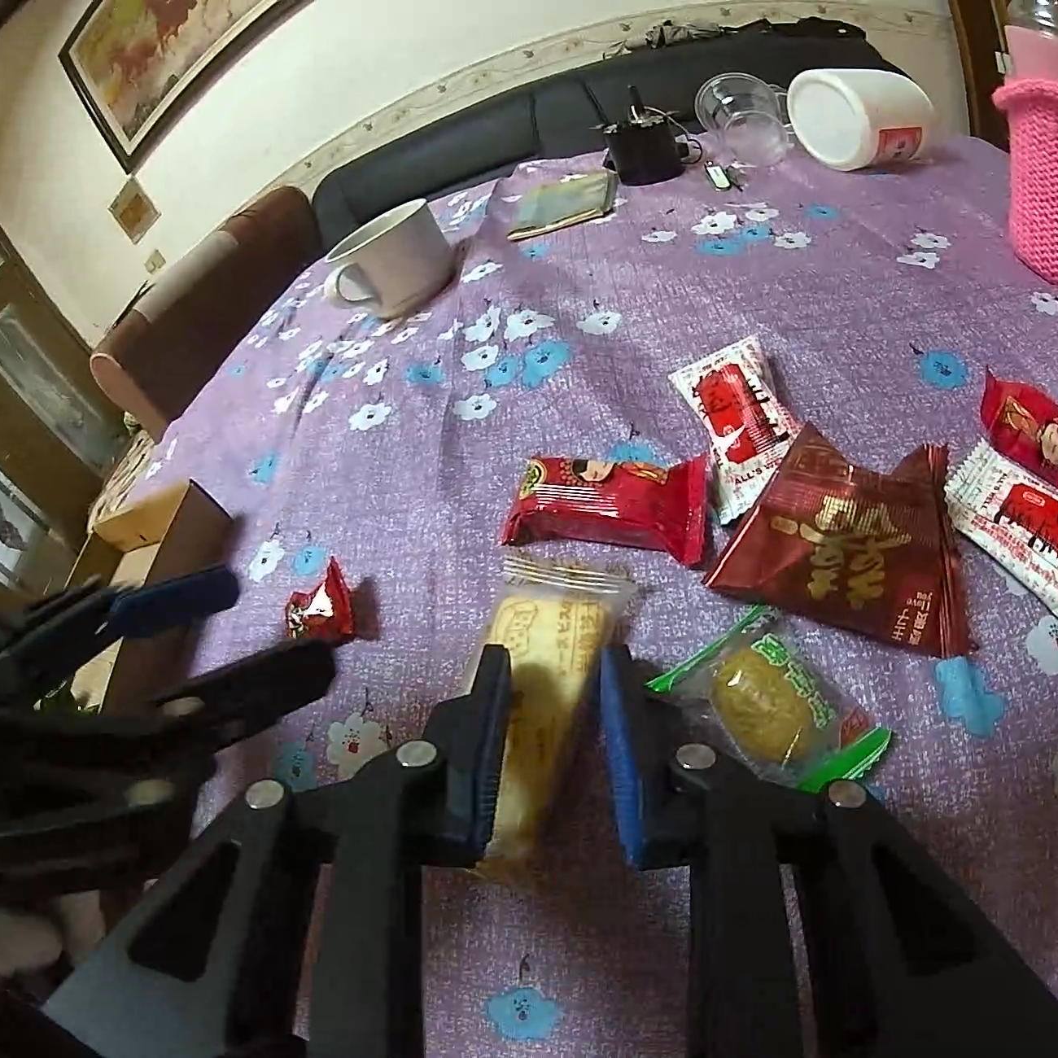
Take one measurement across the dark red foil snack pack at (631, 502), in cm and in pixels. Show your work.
True span ≈ 5.7 cm
Edge pixels: (519, 489), (705, 511)
Span in pixels = √((705 − 519)² + (511 − 489)²) = 187 px
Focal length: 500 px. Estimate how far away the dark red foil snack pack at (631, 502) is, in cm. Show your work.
Distance from the camera = focal length × true span ÷ span in pixels = 500 × 5.7 ÷ 187 = 15.2 cm
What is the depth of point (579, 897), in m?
0.096
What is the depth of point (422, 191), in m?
1.159
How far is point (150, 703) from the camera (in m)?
0.084
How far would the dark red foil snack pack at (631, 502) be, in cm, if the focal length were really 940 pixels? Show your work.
Distance from the camera = focal length × true span ÷ span in pixels = 940 × 5.7 ÷ 187 = 28.7 cm
